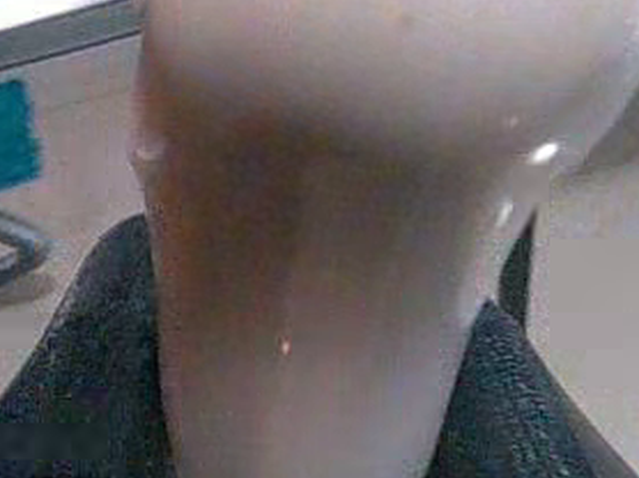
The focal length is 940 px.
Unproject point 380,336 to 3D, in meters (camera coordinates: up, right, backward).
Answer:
(-0.006, 0.003, -0.056)

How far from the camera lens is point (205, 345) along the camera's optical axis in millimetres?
59

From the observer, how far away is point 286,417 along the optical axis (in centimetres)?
5.9

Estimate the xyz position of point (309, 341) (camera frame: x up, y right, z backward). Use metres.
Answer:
(-0.006, -0.001, -0.056)

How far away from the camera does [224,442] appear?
0.06 m

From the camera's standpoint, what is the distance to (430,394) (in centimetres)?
6.2

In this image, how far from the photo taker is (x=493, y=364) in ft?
0.23

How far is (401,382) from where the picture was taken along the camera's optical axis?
59 millimetres

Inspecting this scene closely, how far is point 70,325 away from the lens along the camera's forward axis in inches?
2.71

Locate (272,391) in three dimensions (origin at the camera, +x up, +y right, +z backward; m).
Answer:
(-0.009, -0.003, -0.058)

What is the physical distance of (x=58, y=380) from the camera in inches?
2.51

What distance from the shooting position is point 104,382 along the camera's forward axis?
6.4 cm

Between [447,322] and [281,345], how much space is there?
1.0 centimetres
